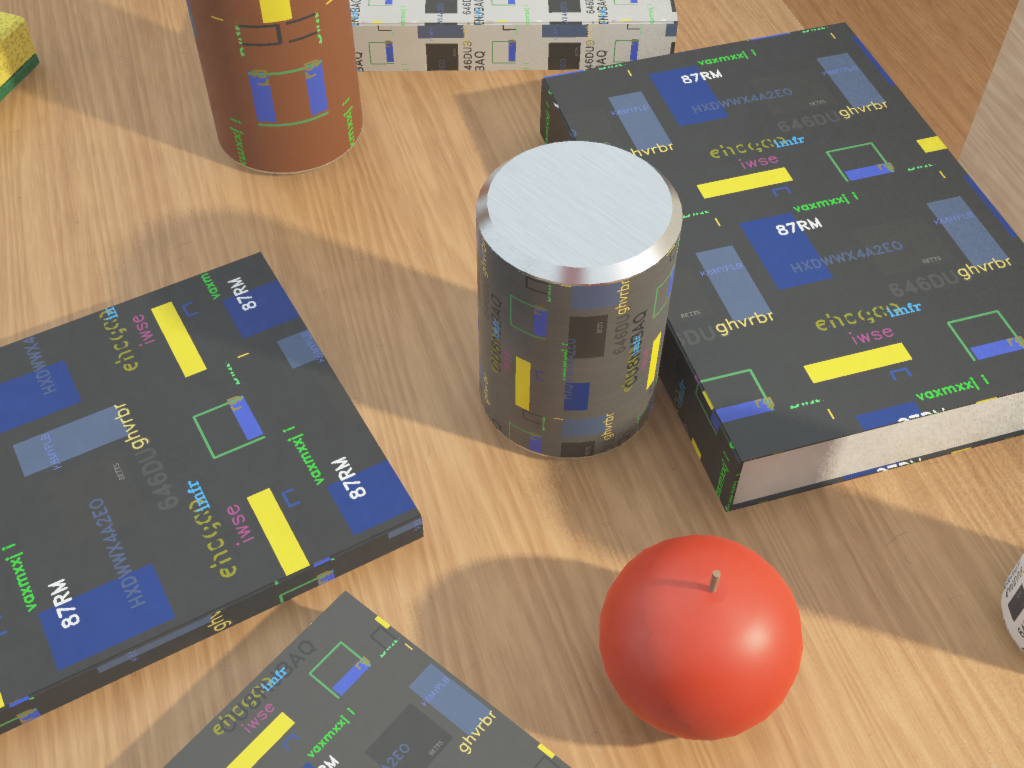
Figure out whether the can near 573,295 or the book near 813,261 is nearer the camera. the can
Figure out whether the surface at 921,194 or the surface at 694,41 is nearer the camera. the surface at 921,194
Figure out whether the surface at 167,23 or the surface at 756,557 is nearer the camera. the surface at 756,557
